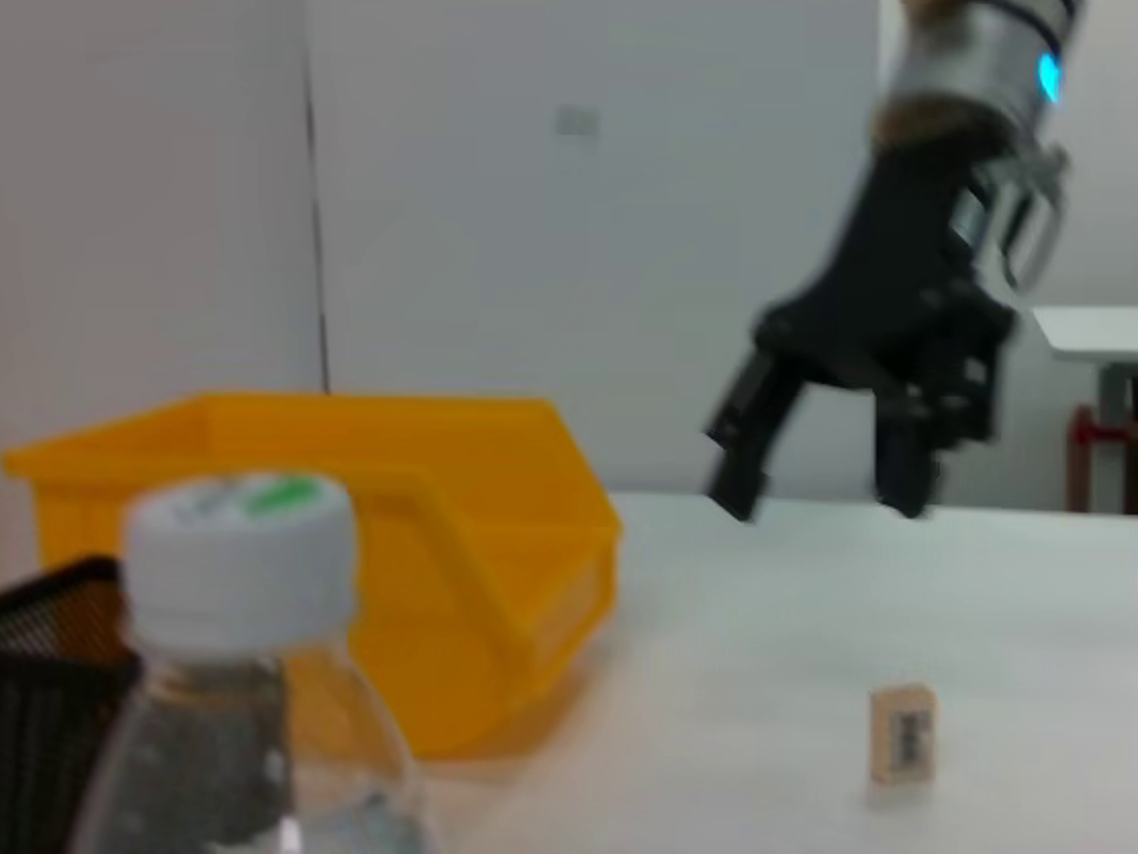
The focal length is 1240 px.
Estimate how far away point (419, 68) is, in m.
0.860
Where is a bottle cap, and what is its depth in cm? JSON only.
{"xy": [238, 536], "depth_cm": 16.4}
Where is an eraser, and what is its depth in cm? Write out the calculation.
Position in the image: (899, 734)
Endpoints: (903, 685), (903, 785)
Size in pixels = 785 - 685 = 100 px
Real size ≈ 3.7 cm
Depth = focal length × real size / size in pixels = 1240 × 3.7 / 100 = 45.9 cm
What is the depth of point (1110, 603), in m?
0.619
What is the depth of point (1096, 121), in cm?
250.7
